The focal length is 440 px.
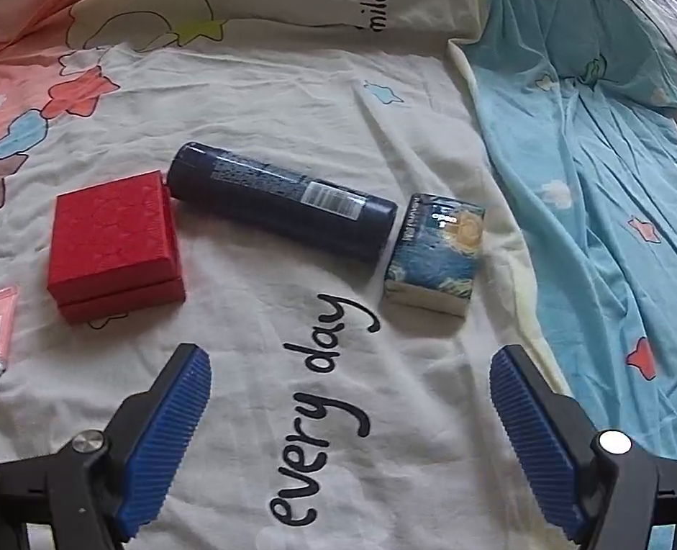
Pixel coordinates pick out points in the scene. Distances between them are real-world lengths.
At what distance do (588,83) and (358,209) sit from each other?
37.5 centimetres

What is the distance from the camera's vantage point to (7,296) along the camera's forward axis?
20.7 cm

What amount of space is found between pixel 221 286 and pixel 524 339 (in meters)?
0.15

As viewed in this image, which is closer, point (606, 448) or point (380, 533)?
point (606, 448)

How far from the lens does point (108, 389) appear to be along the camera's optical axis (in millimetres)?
186

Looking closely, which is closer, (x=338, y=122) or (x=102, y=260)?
(x=102, y=260)

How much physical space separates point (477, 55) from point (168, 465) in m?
0.44

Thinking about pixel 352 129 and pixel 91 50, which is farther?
pixel 91 50

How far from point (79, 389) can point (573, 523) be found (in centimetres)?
20.6

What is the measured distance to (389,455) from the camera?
0.18 m

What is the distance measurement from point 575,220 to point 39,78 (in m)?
0.50

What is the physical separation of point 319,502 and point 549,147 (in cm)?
30.8

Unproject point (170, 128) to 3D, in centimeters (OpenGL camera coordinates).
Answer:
(-12.6, 10.7, -30.0)

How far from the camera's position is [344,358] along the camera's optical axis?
0.685 feet

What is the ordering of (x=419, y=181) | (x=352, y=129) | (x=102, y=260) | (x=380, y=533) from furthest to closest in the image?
(x=352, y=129) > (x=419, y=181) > (x=102, y=260) > (x=380, y=533)

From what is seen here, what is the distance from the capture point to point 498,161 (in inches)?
11.31

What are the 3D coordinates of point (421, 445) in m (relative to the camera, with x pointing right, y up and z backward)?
(0.036, -0.077, -0.186)

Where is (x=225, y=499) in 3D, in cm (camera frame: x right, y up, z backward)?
(-4.8, -9.5, -16.6)

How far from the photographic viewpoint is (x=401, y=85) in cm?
35.8

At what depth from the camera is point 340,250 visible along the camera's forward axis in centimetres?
23.3

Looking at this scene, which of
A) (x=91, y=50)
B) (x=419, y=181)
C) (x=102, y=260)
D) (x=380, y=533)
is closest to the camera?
(x=380, y=533)

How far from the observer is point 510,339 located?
0.20 metres

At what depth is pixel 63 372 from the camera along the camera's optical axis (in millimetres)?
187
